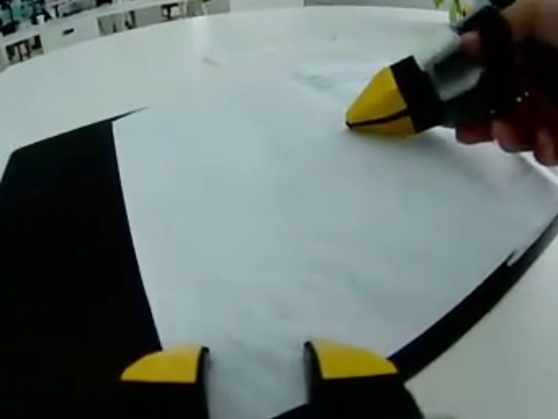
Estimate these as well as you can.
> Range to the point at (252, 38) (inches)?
Its depth is about 22.8 in.
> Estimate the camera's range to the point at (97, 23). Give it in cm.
I'd estimate 173.9 cm.
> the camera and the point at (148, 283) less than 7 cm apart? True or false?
false
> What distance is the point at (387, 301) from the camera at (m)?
Around 0.139 m.
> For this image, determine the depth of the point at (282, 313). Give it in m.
Estimated at 0.138 m.
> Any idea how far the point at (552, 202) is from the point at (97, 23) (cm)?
Around 236.7 cm, point to point.
